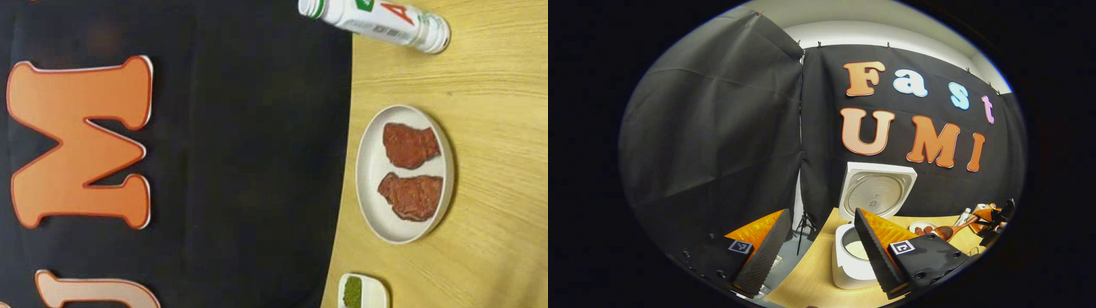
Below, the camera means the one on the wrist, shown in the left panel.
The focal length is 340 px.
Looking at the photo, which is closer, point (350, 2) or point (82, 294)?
point (350, 2)

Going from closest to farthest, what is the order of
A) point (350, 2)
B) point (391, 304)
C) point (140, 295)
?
point (350, 2) → point (391, 304) → point (140, 295)

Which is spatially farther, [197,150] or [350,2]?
[197,150]

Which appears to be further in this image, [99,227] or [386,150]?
[99,227]

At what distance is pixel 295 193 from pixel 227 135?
0.210 meters

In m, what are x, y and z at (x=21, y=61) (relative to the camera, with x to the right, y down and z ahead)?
(-0.481, -0.236, 0.502)

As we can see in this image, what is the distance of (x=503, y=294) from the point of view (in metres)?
0.266

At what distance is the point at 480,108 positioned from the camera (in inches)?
12.70

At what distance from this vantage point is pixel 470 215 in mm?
338

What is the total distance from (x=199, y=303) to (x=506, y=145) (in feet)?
2.471

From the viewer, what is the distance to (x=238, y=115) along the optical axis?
2.170 ft

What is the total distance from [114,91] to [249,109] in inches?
10.53

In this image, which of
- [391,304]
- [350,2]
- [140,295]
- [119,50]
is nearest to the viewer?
[350,2]

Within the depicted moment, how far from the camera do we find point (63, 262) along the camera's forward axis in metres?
0.601

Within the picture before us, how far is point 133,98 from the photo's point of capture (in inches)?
23.24

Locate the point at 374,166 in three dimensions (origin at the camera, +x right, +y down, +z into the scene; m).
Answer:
(0.162, 0.018, 0.521)

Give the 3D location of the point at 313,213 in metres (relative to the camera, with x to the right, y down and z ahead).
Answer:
(0.095, 0.154, 0.765)

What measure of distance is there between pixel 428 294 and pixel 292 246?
1.366 feet

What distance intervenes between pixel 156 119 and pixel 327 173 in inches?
15.42

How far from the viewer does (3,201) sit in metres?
0.536

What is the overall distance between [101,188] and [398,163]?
54.7cm

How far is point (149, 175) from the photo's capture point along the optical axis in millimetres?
631

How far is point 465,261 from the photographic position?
33.7 centimetres
